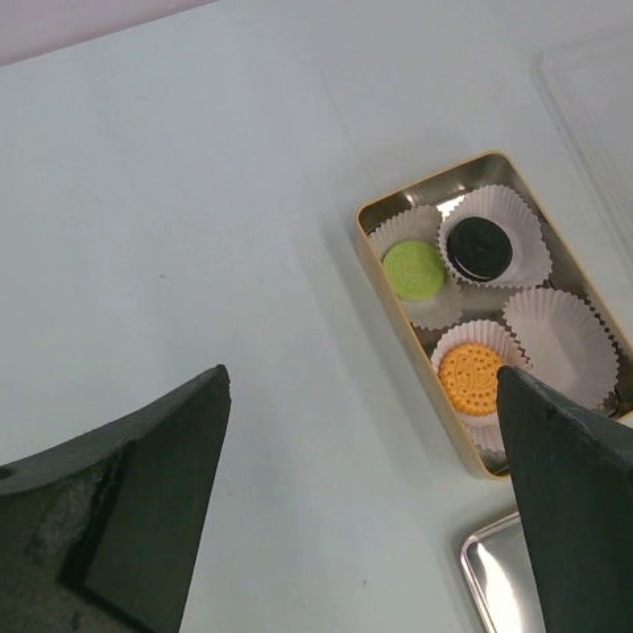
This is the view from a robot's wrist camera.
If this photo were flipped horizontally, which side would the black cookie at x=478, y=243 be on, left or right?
left
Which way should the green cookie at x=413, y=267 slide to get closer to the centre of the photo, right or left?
left
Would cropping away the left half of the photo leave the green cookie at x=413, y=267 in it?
yes
